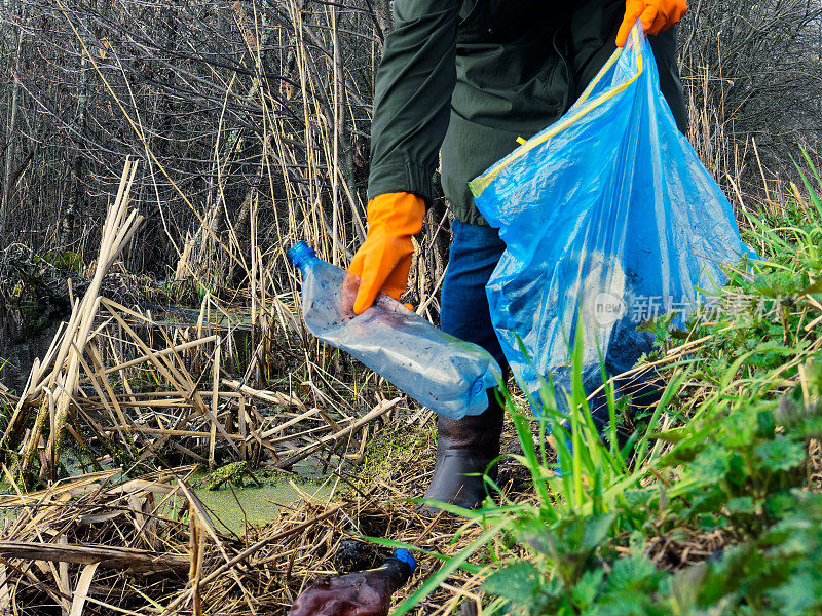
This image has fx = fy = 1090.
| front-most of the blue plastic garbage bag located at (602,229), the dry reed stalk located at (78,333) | The blue plastic garbage bag |
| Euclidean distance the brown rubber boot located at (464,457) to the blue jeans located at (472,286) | 0.3 m |
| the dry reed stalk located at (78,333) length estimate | 0.6 m |
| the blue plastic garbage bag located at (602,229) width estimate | 0.4 m |
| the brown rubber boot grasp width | 0.1 m |
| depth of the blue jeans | 1.8 m |
